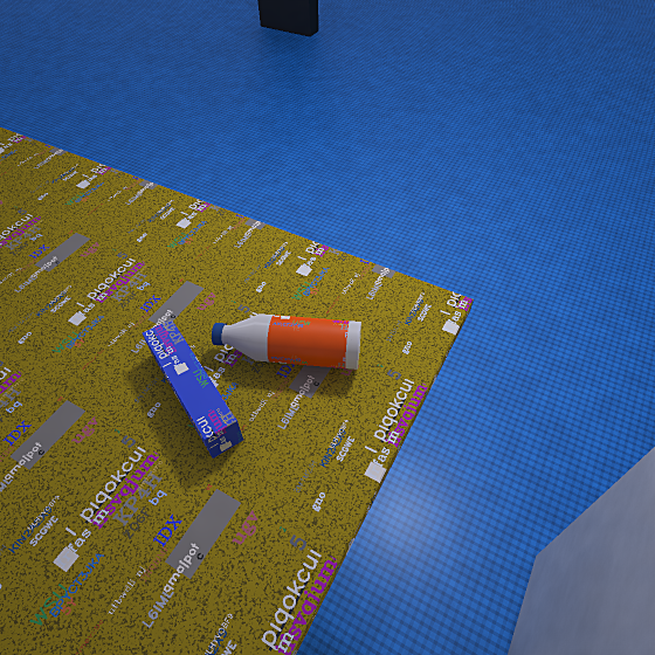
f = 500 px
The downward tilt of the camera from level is 51°.
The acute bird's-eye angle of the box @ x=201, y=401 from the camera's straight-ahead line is 33°.
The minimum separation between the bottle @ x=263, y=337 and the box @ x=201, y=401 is 29 millimeters.
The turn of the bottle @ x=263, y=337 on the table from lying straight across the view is 7°.
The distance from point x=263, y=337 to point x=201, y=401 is 109 millimeters.
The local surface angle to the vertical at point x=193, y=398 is 90°.
